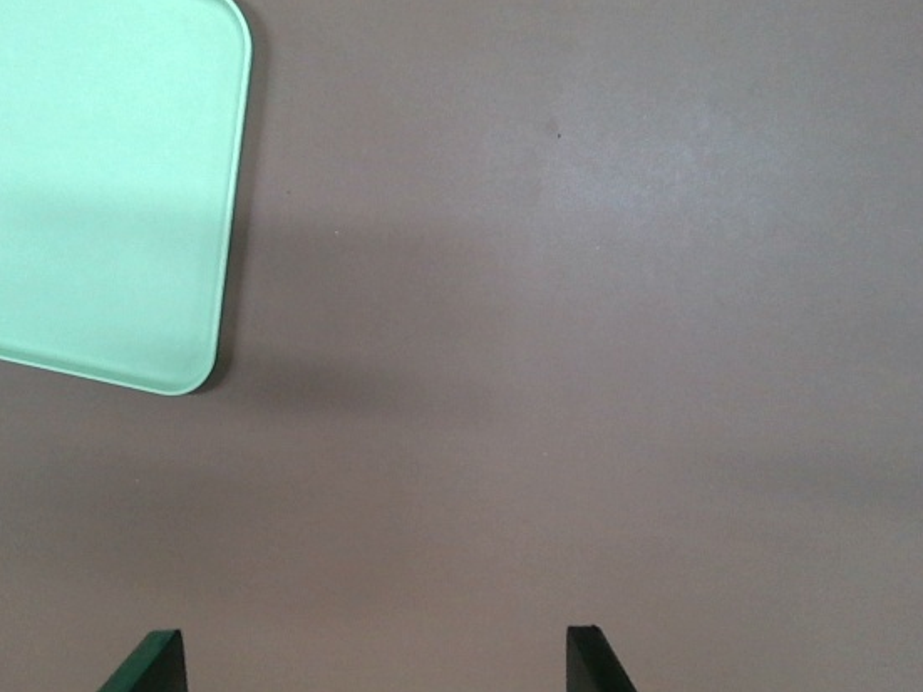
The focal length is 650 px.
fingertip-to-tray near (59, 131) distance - 0.422 m
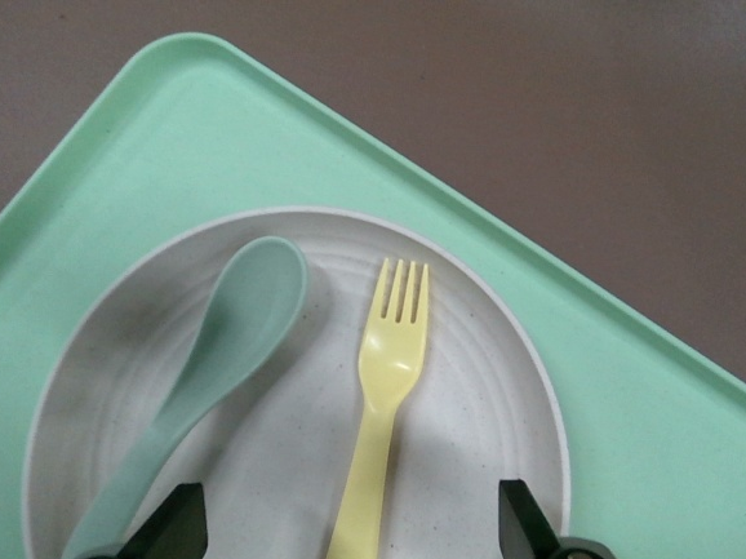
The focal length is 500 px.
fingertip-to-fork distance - 0.060 m
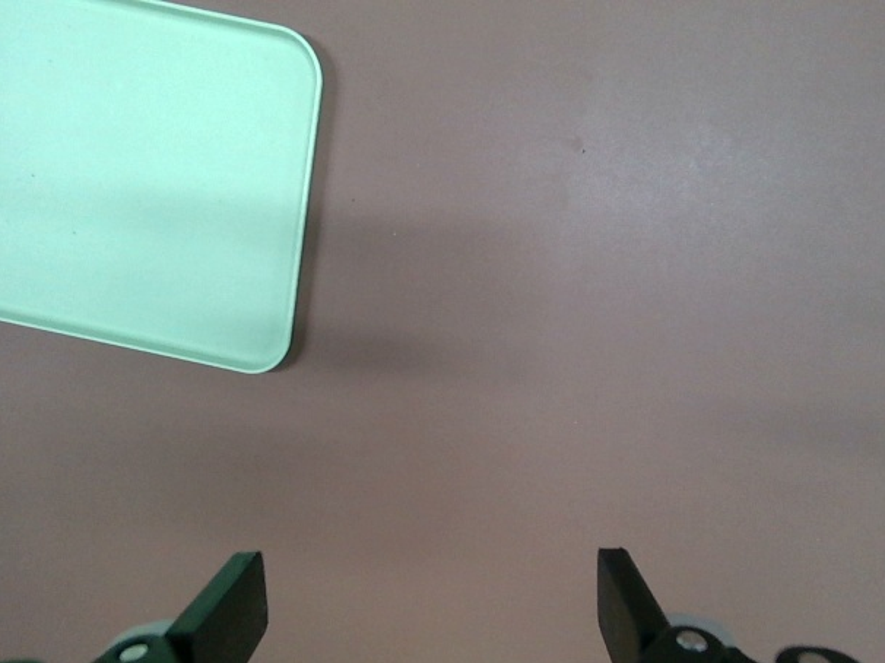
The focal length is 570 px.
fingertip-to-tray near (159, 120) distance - 0.425 m
